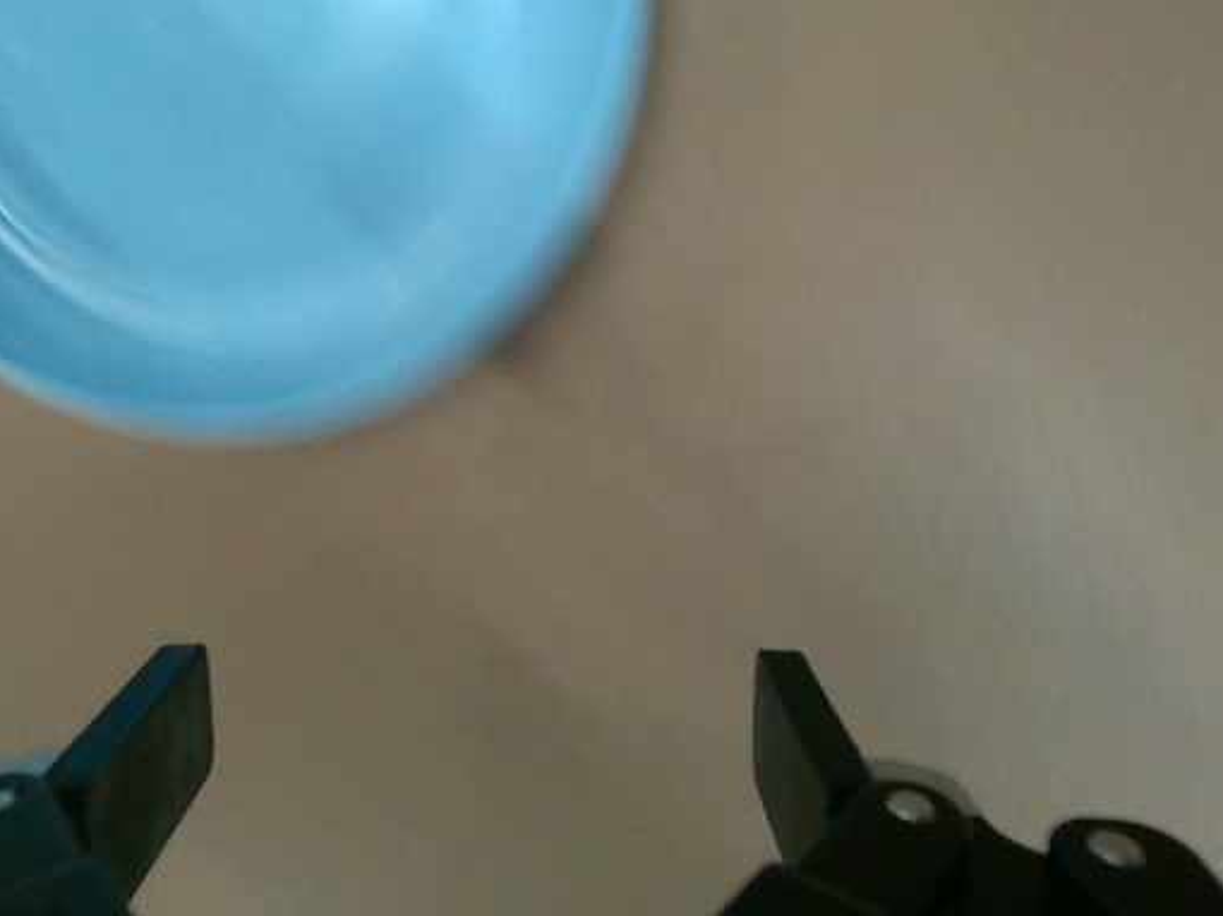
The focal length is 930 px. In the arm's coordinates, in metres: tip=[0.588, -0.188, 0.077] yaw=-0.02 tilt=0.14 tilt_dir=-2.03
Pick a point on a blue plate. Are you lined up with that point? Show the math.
Blue plate: pixel (214, 87)
Where the gripper would land: (519, 519)
Error right in the picture ≈ -0.070 m
Error up in the picture ≈ 0.112 m
Picture right, in the arm's axes = (cos(yaw), sin(yaw)) = (cos(-0.02), sin(-0.02)) = (1.000, -0.020)
Picture up, in the arm's axes = (-sin(yaw), cos(yaw)) = (0.020, 1.000)
Move = error right × picture right + error up × picture up = -0.070 × (1.000, -0.020) + 0.112 × (0.020, 1.000) = (-0.068, 0.113) m
New position = tip + move = (0.588, -0.188) + (-0.068, 0.113) = (0.520, -0.075) m
Length of the move = √((-0.068)² + 0.113²) = 0.132 m
Lined up (within 0.02 m)? 0.132 ≥ 0.02, so no
